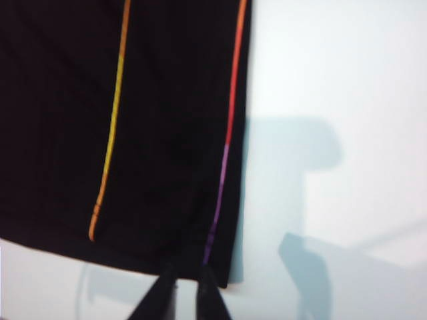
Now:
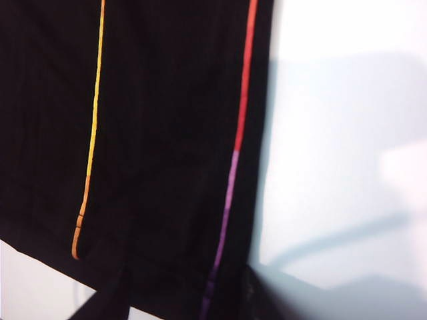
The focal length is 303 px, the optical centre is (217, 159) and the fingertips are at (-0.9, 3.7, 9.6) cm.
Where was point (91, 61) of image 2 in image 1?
[108, 86]
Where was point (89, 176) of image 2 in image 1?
[105, 174]
